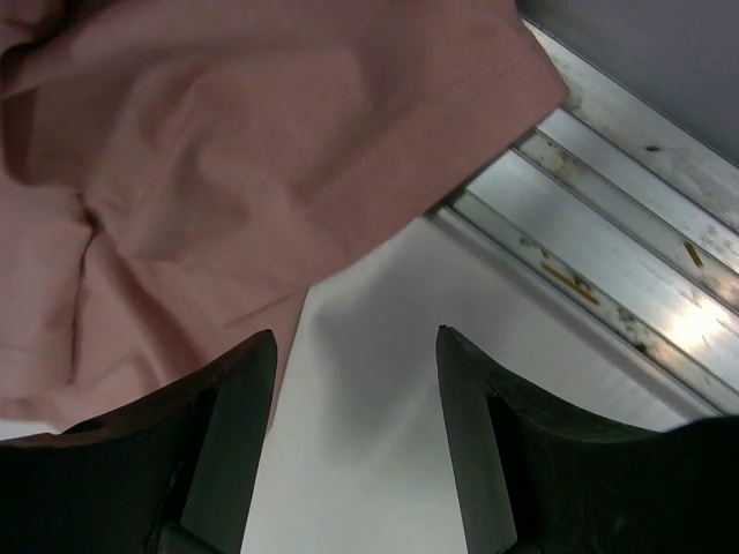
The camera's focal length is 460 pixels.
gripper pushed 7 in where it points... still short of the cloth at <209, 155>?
Nope.
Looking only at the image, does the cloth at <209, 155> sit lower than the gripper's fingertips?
Nope.
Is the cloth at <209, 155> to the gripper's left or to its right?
Left.
